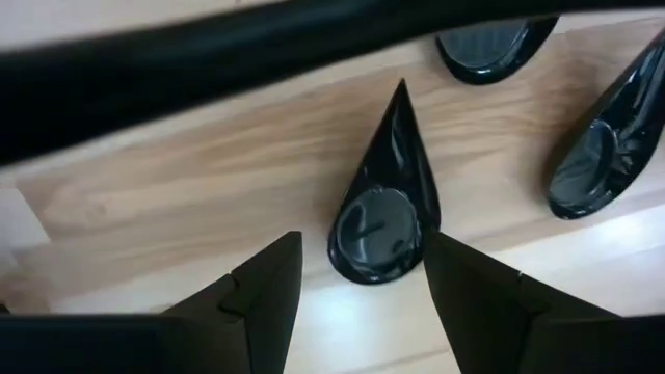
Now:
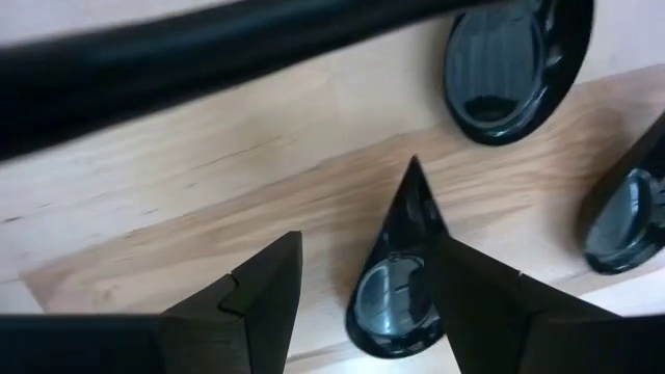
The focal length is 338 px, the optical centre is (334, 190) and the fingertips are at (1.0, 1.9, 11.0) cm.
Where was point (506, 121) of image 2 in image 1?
[490, 61]
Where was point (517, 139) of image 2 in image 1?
[499, 80]
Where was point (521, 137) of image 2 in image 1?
[502, 78]
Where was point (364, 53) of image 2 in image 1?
out of view
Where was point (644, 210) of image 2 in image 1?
[606, 159]
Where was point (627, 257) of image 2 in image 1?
[586, 203]
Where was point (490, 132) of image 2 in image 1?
[474, 70]
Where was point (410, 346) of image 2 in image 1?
[387, 273]
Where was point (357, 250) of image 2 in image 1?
[340, 182]
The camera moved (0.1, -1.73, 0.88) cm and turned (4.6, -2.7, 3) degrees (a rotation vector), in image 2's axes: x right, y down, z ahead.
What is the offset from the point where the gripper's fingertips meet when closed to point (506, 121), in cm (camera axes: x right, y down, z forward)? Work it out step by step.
Same point in image 1: (490, 61)
Lens distortion: small
With the camera's turn undone = (490, 61) rotated by (-4.6, 2.7, -3) degrees = (499, 80)
Shift in y = 80 - 121 = -41 px
Pixels from centre = 80 - 190 = -110 px
Depth = (focal length · move down - pixels from centre · move ahead) / shift = (338 · (-1.73) - (-110) · 0.88) / (-41) = (-584.74 - (-96.8)) / (-41) = -487.94 / (-41) = 11.9 cm
Right of the camera = (x - centre x) · depth / focal length = (506 - 334) · 11.9 / 338 = 6.1 cm
Down from the camera = (y - centre y) · depth / focal length = (121 - 190) · 11.9 / 338 = -2.4 cm
Offset = (right, down, depth) - fingertips = (6.1, -2.4, 11.9) - (1.0, 1.9, 11.0) = (5.1, -4.3, 0.9) cm
Between the fingers? no
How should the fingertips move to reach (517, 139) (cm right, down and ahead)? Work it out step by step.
Same point in image 1: (499, 80)
Lens distortion: small
With the camera's turn undone = (499, 80) rotated by (-4.6, 2.7, -3) degrees = (510, 98)
Shift in y = 98 - 139 = -41 px
Pixels from centre = 98 - 190 = -92 px
Depth = (focal length · move down - pixels from centre · move ahead) / shift = (338 · (-1.73) - (-92) · 0.88) / (-41) = (-584.74 - (-80.96)) / (-41) = -503.78 / (-41) = 12.3 cm
Right of the camera = (x - centre x) · depth / focal length = (517 - 334) · 12.3 / 338 = 6.7 cm
Down from the camera = (y - centre y) · depth / focal length = (139 - 190) · 12.3 / 338 = -1.9 cm
Offset = (right, down, depth) - fingertips = (6.7, -1.9, 12.3) - (1.0, 1.9, 11.0) = (5.7, -3.8, 1.3) cm
Between the fingers? no
